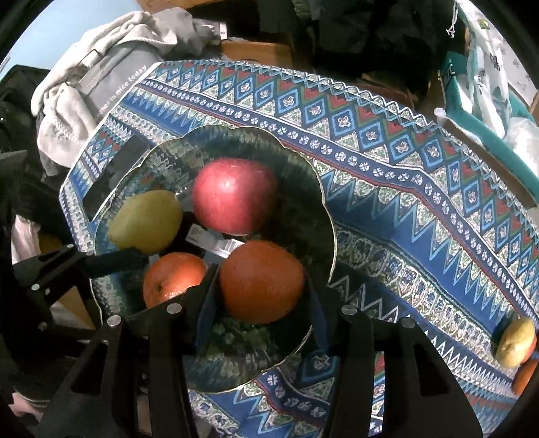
[request] Seen from the reverse side of a transparent slide of this photo, which side of the red apple is the yellow-green pear on: left or right?
[reply] Right
[request] To slide the red apple away from the yellow-green pear, which way should I push it, left or right, from the camera's view?
[reply] Right
[request] When a scanner sweeps this picture from top to bottom, does it reach the red apple earlier than the orange @ 173,278?
[reply] Yes
